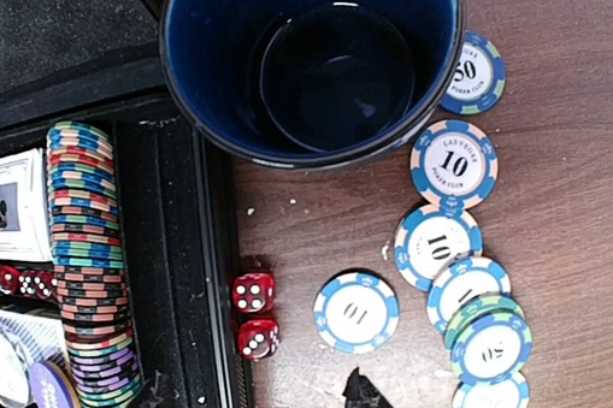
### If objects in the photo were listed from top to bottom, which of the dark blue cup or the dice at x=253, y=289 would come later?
The dice.

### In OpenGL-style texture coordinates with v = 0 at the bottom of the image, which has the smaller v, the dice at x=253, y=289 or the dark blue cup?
The dice.

